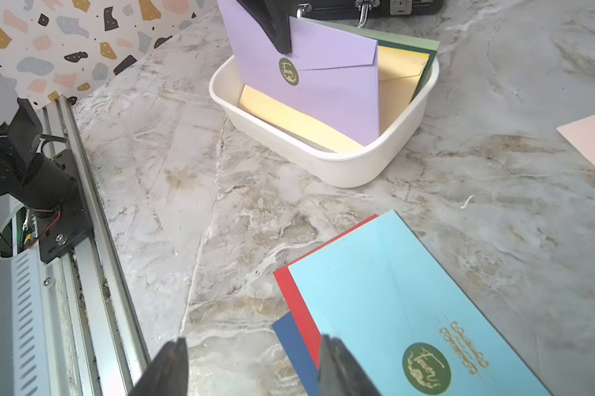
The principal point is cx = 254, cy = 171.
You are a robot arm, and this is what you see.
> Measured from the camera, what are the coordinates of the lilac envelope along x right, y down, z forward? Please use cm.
(7.9, -6.9, 31.1)
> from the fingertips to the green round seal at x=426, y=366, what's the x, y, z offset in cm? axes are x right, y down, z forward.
(12.1, 7.9, 13.3)
